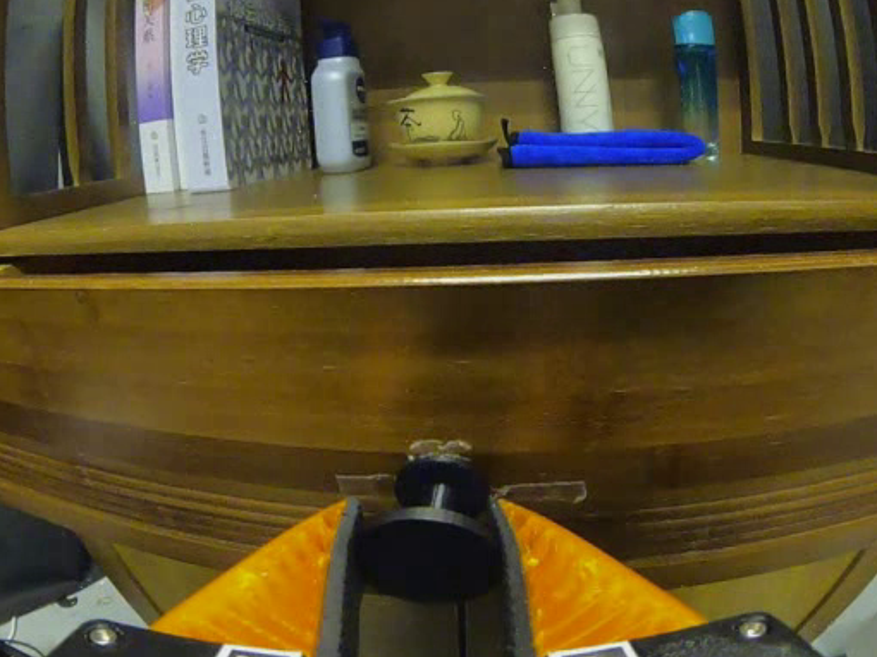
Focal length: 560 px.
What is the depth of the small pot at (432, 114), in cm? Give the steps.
Actual size ≈ 7.2 cm
Edge pixels: (389, 108), (484, 105)
Size in the image = √((484 − 389)² + (108 − 105)²) = 95 px
Depth = focal length × actual size / size in the image = 560 × 7.2 / 95 = 42.4 cm
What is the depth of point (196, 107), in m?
0.34
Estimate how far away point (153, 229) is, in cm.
21.9
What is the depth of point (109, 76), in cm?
35.6
